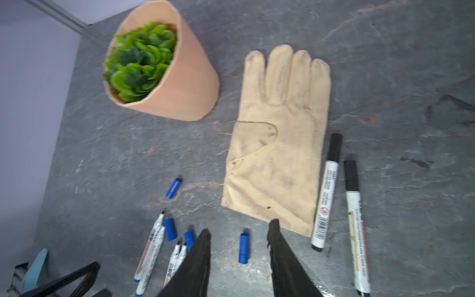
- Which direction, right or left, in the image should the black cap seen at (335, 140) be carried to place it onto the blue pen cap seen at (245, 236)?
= left
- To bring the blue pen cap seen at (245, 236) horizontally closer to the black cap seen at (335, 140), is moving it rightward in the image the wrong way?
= no
